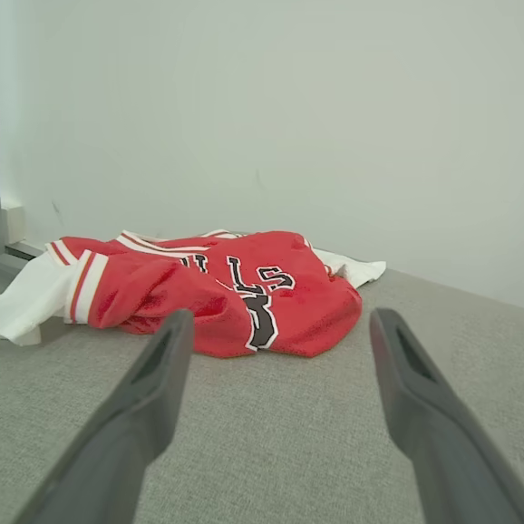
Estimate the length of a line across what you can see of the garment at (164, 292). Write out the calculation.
Actual size ≈ 25.8 cm
Edges: (6, 291), (358, 295)
Size in pixels = sqrt((358 - 6)^2 + (295 - 291)^2) = 352 px
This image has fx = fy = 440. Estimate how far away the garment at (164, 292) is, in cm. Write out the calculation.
Depth = focal length * actual size / size in pixels = 440 * 25.8 / 352 = 32.2 cm
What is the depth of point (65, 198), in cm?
91.7
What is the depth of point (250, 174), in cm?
76.1
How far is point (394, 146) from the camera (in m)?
0.67
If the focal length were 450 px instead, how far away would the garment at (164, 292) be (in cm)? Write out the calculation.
Depth = focal length * actual size / size in pixels = 450 * 25.8 / 352 = 33.0 cm
